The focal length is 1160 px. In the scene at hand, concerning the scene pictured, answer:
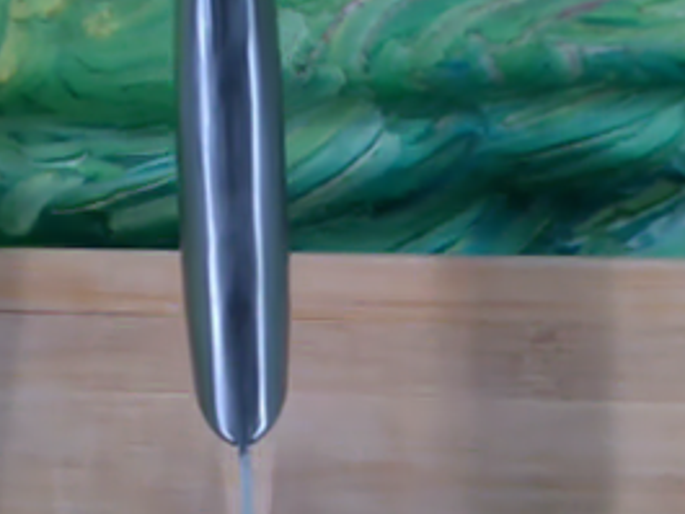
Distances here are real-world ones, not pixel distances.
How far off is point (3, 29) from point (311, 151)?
102mm

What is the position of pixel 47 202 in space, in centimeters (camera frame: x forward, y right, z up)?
(33.9, -8.0, 1.6)

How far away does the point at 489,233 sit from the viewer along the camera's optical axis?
345 millimetres

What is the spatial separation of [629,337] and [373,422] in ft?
0.222

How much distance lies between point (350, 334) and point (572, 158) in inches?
3.02

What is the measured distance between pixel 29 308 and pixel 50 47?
8.6cm

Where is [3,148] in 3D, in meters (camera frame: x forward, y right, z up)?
(0.344, -0.094, 0.031)

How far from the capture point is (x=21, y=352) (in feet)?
1.049

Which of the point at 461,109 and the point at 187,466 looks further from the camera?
the point at 461,109

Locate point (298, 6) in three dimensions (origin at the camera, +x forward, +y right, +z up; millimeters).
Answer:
(380, -14, 76)

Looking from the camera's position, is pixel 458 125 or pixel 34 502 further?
pixel 458 125

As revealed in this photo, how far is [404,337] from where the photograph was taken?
12.74 inches

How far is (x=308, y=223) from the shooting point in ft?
1.117

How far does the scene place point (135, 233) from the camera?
33.8cm

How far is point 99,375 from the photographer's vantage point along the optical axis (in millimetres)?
319

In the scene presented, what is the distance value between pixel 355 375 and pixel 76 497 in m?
0.075

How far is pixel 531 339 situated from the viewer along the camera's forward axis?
32.4cm

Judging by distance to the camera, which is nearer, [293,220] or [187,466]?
[187,466]

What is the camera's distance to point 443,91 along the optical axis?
35.9cm

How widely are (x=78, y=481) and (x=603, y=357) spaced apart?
0.440ft

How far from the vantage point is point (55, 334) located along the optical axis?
32.1 cm
